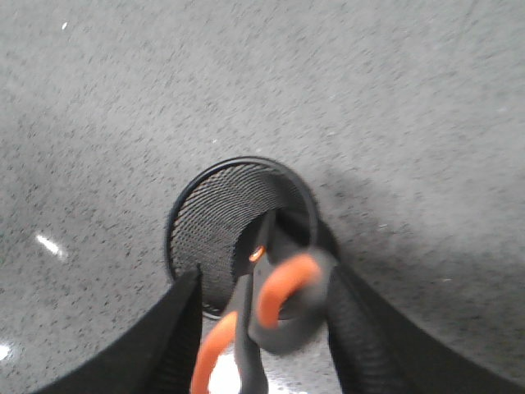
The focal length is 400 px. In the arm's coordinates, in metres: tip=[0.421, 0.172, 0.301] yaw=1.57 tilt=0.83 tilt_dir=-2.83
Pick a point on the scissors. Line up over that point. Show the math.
Scissors: pixel (274, 312)
Spot straight below the gripper: (306, 314)
Error right in the image ≈ -0.011 m
Error up in the image ≈ 0.001 m
Image right, in the arm's axes = (cos(yaw), sin(yaw)) = (cos(1.57), sin(1.57)) = (0.001, 1.000)
Image up, in the arm's axes = (-sin(yaw), cos(yaw)) = (-1.000, 0.001)
Move = error right × image right + error up × image up = -0.011 × (0.001, 1.000) + 0.001 × (-1.000, 0.001) = (-0.001, -0.011) m
New position = tip + move = (0.421, 0.172) + (-0.001, -0.011) = (0.420, 0.161) m
Length of the move = √((-0.001)² + (-0.011)²) = 0.011 m
Lined up already (within 0.02 m)? 0.011 < 0.02, so yes
